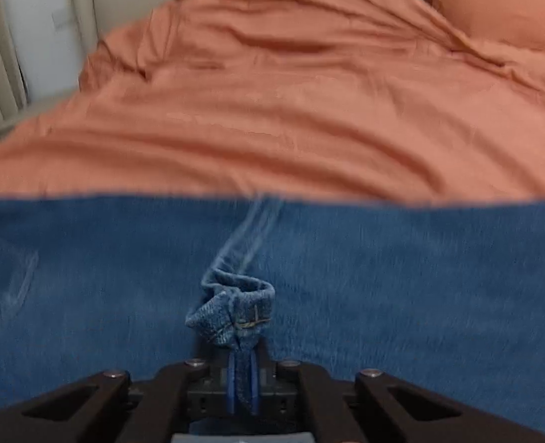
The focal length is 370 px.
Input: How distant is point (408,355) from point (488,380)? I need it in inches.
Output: 1.9
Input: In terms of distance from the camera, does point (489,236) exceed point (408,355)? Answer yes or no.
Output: yes
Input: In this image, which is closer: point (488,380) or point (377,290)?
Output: point (488,380)
